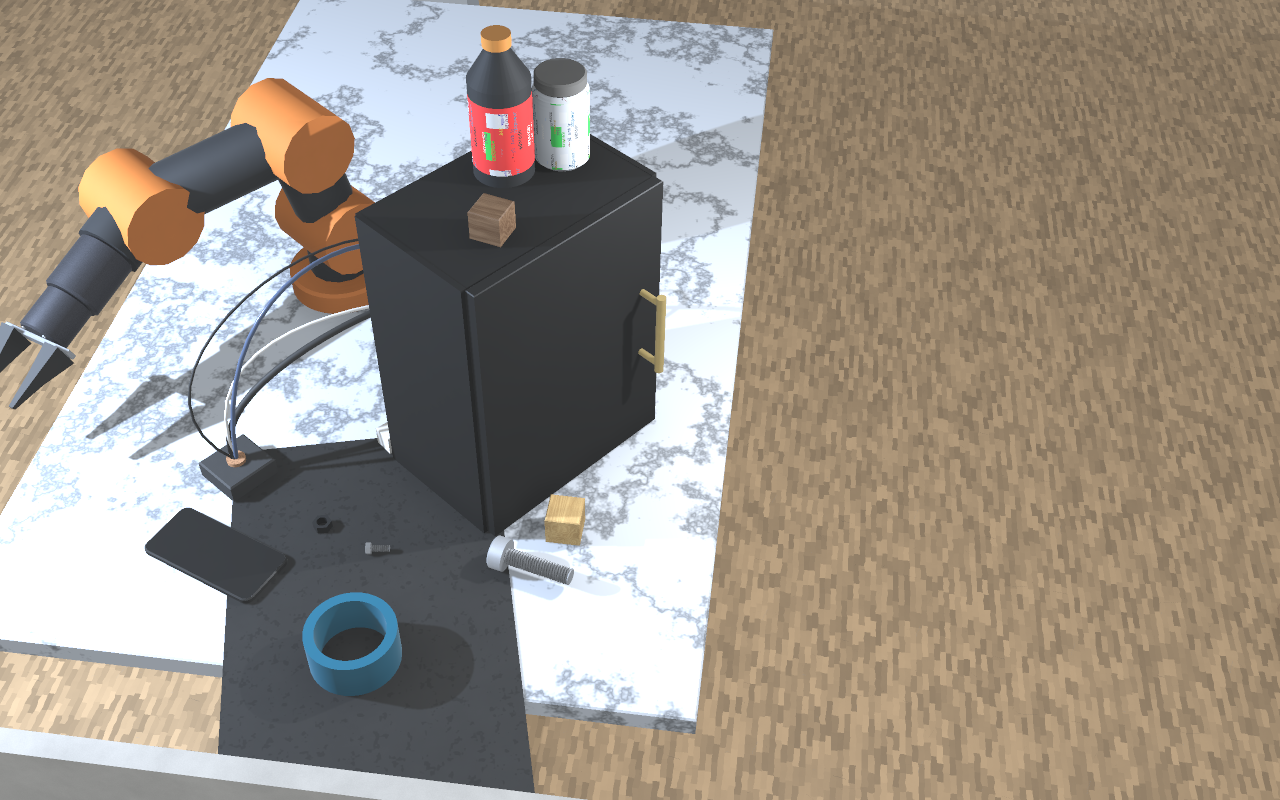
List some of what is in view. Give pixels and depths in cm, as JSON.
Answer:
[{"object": "cube", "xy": [565, 520], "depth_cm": 159.1}, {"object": "phone", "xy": [216, 555], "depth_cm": 158.6}]

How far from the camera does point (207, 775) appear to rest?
1.030 metres

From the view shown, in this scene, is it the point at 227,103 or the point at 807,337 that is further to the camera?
the point at 227,103

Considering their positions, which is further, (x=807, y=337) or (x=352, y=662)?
(x=807, y=337)

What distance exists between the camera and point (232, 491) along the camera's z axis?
64.49 inches

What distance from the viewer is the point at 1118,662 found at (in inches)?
93.16

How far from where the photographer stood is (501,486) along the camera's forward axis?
5.159ft

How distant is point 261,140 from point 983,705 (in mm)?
1441

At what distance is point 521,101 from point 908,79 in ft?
7.881

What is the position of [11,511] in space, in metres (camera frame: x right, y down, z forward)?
(-0.734, 0.130, 1.638)

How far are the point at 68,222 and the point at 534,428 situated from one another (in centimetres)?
201.2

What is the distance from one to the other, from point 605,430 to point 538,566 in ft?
0.664

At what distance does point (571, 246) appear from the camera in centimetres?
143.3

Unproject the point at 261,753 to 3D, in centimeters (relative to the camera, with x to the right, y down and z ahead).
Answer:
(-38.3, 35.8, 142.0)

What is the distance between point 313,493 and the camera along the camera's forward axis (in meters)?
1.664

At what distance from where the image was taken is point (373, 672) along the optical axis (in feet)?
4.767

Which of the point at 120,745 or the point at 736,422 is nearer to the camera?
the point at 120,745

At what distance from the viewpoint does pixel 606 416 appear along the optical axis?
5.459 feet
